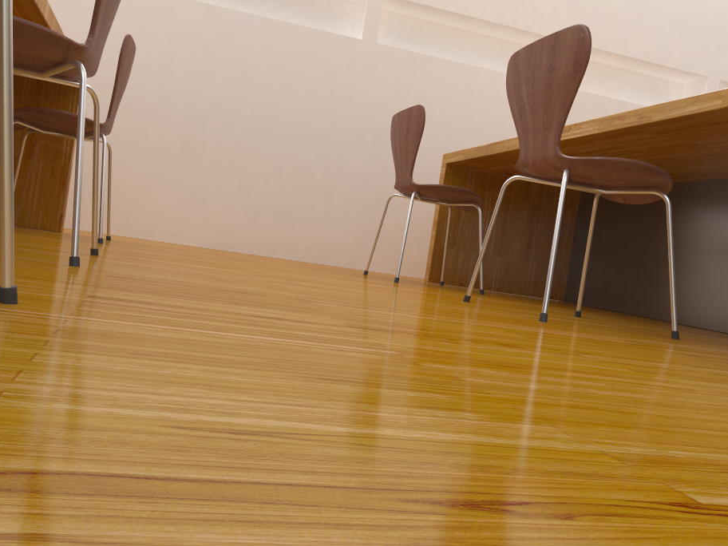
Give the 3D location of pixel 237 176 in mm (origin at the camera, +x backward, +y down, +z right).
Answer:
(-3593, -495, -646)

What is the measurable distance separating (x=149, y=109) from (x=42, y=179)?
3.09 feet

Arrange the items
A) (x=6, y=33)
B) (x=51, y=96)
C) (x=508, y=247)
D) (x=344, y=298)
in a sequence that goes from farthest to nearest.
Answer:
(x=508, y=247), (x=51, y=96), (x=344, y=298), (x=6, y=33)

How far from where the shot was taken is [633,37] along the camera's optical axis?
13.7ft

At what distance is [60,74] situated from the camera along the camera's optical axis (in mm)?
1372

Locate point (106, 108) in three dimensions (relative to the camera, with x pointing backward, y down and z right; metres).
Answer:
(-3.39, -0.80, -1.25)

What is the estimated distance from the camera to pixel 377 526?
252 mm

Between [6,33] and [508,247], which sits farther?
[508,247]

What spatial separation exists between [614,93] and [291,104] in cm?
210

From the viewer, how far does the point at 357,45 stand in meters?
3.72

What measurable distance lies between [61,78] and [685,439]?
1.31 metres

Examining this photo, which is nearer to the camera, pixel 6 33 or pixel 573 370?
pixel 6 33

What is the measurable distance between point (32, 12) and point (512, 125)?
9.32 ft

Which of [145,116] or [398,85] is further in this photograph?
[398,85]

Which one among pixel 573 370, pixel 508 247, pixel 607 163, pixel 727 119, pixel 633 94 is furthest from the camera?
pixel 633 94

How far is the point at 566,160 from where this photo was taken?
5.55 feet

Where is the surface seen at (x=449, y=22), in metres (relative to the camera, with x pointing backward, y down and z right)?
(-4.04, -1.43, 0.49)

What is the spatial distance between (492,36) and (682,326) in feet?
7.39

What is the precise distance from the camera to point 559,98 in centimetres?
169

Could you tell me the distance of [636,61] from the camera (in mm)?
4262

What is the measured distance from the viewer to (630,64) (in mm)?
4324

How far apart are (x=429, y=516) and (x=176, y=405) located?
17cm

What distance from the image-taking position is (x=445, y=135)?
12.8 ft
